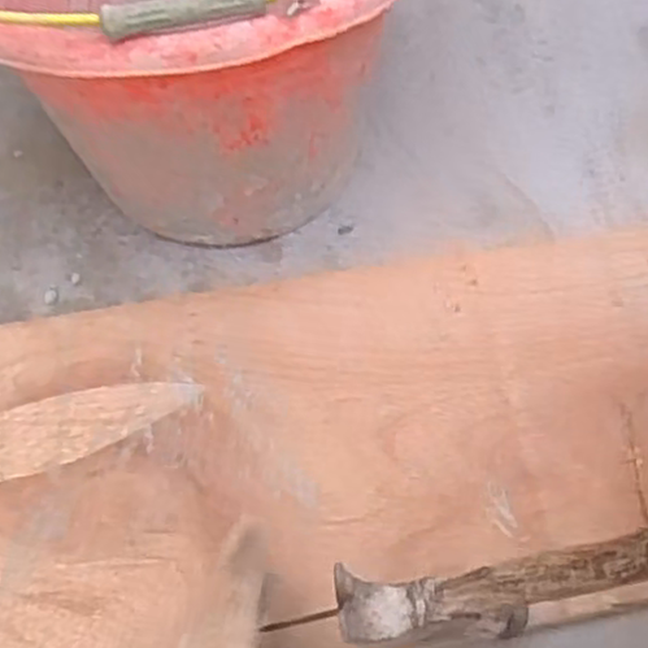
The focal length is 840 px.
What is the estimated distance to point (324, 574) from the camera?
0.446 meters

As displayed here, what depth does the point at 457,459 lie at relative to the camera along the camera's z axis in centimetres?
47.4

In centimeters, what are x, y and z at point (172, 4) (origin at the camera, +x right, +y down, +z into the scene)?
(-6.7, -14.3, 39.8)

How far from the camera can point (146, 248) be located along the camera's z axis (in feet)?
1.955

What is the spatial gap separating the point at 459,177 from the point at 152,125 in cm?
23.7

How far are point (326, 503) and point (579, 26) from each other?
0.473m

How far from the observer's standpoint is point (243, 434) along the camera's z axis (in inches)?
19.31

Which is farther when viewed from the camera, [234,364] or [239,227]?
[239,227]

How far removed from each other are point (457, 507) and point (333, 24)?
0.261 m

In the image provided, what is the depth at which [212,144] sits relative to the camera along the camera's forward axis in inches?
19.37

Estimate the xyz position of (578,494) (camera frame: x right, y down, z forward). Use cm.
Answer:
(14.4, 9.6, 45.6)

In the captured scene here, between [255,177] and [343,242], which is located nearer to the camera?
[255,177]

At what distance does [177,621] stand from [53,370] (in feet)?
0.566

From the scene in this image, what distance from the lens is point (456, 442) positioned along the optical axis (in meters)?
0.480

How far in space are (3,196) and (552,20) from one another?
45.9cm

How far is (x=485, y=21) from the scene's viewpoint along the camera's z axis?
2.343 feet

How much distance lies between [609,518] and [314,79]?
0.296 metres

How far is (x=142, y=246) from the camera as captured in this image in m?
0.597

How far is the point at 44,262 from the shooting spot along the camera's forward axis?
597 millimetres

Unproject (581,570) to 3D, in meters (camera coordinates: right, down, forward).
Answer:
(0.096, 0.092, 0.300)
